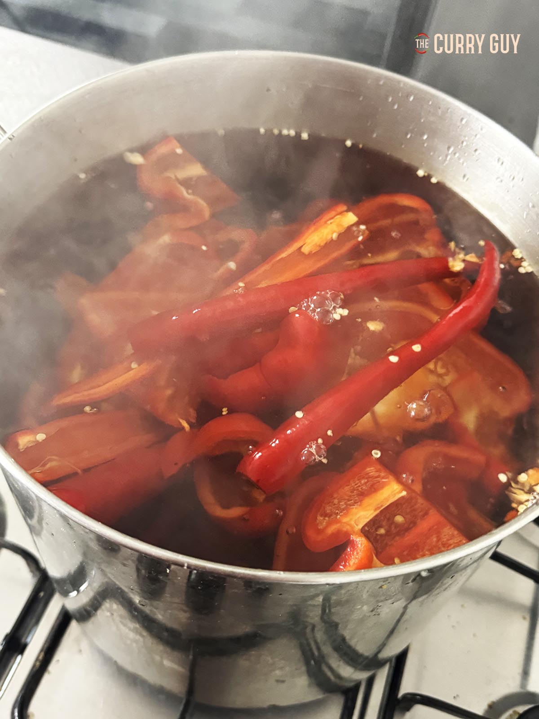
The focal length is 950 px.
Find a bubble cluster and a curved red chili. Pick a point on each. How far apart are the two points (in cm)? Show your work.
Bubble cluster: pixel (323, 305), depth ≈ 40.6 cm
Curved red chili: pixel (276, 304), depth ≈ 39.6 cm
Gap in the image plane ≈ 2.0 cm
Depth gap = 40.6 − 39.6 = 1.0 cm
Distance = √(gap in the image plane² + depth gap²) = √(2.0² + 1.0²) = 2.2 cm
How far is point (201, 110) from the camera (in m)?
0.485
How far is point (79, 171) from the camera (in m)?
0.461
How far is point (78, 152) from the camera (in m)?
0.454
